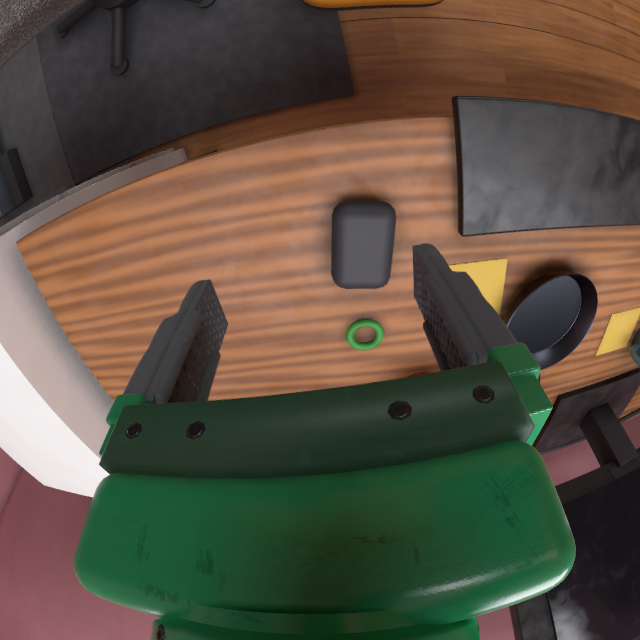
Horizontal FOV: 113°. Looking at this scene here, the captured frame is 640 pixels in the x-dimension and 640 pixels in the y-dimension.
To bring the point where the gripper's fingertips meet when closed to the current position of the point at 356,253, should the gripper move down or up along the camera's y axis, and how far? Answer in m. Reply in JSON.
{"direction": "up", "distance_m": 0.045}

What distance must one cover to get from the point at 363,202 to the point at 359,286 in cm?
8.2

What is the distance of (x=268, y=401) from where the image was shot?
68 mm

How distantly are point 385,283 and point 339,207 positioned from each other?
88 mm

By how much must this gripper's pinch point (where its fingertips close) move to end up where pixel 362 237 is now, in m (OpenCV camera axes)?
(0.041, -0.057, 0.128)

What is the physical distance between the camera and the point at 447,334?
0.105 m

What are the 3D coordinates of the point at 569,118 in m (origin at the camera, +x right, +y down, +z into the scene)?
(0.248, -0.200, 0.210)

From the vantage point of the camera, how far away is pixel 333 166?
0.888 feet

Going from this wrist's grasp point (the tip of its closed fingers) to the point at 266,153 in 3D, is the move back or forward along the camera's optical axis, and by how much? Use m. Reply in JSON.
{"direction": "forward", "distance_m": 0.110}

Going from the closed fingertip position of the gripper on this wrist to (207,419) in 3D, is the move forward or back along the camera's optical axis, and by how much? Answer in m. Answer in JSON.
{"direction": "back", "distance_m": 0.086}

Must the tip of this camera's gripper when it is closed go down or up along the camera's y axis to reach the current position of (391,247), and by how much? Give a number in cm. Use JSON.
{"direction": "up", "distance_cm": 5.1}

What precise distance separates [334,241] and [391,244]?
0.173 feet

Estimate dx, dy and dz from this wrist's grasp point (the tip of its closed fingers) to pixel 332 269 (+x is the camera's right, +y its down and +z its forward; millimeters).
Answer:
(15, -33, 159)

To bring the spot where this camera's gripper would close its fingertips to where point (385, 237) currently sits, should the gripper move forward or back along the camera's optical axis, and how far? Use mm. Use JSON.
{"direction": "forward", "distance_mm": 129}

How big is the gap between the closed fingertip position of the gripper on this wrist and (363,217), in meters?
0.145

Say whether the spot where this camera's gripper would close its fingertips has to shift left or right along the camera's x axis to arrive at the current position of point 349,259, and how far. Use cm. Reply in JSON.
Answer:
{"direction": "right", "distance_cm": 3.0}

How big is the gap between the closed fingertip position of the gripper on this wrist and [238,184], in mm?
183

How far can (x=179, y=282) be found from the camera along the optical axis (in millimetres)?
340

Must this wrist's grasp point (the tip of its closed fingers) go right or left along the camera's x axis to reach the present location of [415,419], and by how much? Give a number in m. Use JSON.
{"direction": "right", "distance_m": 0.021}

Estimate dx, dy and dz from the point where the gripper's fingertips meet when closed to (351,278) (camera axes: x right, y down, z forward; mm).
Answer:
(33, -23, 153)
